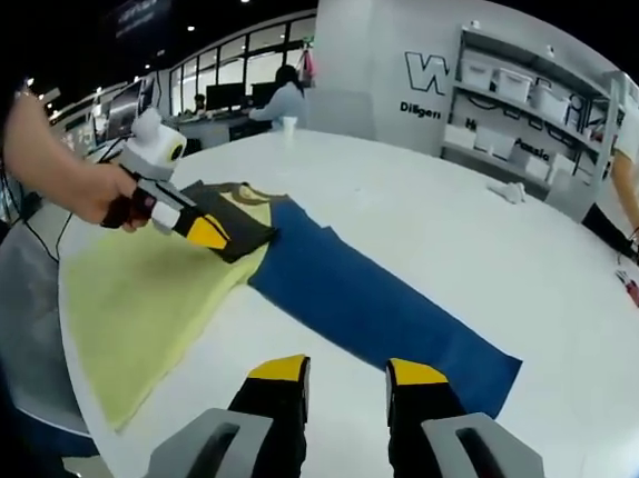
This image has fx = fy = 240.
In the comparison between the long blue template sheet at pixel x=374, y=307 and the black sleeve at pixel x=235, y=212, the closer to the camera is the long blue template sheet.
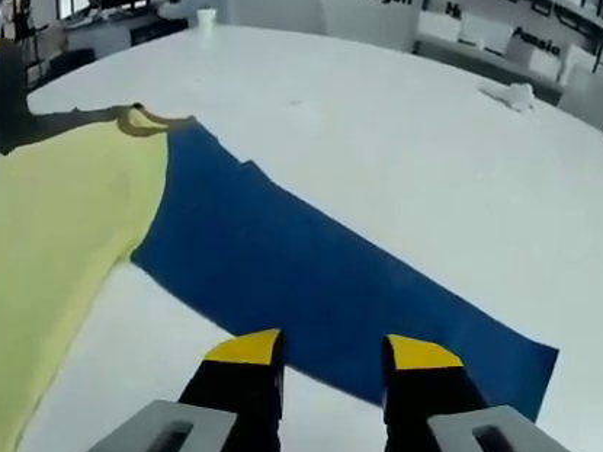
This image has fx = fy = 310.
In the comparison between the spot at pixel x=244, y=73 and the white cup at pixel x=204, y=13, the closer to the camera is the spot at pixel x=244, y=73.
